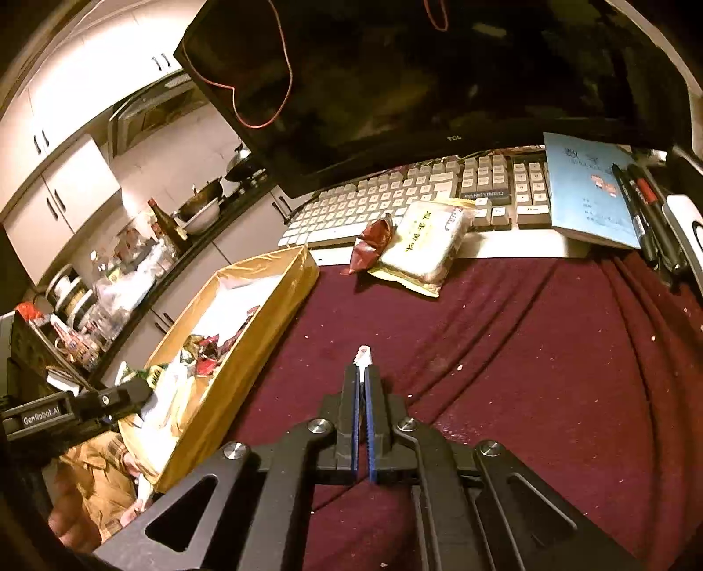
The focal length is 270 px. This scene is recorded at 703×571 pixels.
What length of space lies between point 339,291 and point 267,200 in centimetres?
108.4

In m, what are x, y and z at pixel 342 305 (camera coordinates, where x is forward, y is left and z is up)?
(0.270, 0.015, -0.004)

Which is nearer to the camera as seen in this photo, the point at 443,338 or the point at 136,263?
the point at 443,338

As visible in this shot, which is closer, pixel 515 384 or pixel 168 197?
pixel 515 384

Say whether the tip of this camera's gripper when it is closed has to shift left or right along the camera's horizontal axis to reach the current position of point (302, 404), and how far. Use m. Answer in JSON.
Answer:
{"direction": "left", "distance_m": 0.045}

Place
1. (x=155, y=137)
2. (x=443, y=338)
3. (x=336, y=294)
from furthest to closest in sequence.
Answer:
(x=155, y=137), (x=336, y=294), (x=443, y=338)

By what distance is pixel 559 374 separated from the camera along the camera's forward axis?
0.405ft

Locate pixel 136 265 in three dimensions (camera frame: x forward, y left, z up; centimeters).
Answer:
(100.4, 110.4, 18.0)

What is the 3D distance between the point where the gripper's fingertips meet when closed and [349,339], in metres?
0.101

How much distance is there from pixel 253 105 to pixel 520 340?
48.7 centimetres

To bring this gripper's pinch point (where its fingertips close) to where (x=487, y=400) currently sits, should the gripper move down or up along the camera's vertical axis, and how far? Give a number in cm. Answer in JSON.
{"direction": "down", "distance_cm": 2.2}

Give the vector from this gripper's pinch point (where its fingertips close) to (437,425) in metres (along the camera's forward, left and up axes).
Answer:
(0.013, -0.046, -0.037)

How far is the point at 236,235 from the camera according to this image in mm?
1078

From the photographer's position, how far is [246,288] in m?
0.416

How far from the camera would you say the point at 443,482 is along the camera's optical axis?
5.3 centimetres

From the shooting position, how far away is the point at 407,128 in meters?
0.307

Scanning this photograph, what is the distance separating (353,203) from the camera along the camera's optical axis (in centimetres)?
36.7

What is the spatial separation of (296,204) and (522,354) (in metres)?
1.334

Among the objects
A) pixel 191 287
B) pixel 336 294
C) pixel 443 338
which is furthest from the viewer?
pixel 191 287

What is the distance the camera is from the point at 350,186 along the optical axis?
0.399 m

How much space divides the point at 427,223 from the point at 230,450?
0.232m

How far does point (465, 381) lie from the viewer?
0.507 feet

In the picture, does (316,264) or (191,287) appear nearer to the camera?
(316,264)

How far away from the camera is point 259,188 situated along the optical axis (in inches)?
45.39

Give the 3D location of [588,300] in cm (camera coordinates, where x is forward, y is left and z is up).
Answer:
(14.1, -16.4, 0.1)

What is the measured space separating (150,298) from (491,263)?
109.0 centimetres

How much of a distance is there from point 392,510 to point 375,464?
8.6 centimetres
